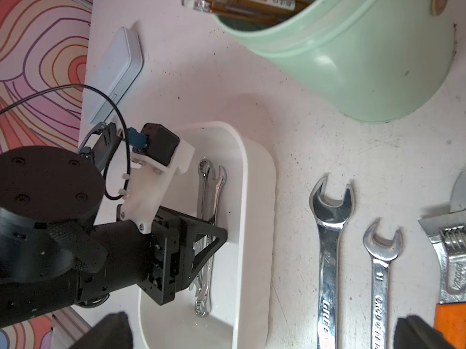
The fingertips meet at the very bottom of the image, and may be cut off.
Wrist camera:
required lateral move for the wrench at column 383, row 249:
Right
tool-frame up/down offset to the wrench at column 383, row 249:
Down by 6.6 cm
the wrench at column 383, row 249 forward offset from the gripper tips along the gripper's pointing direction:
11.7 cm
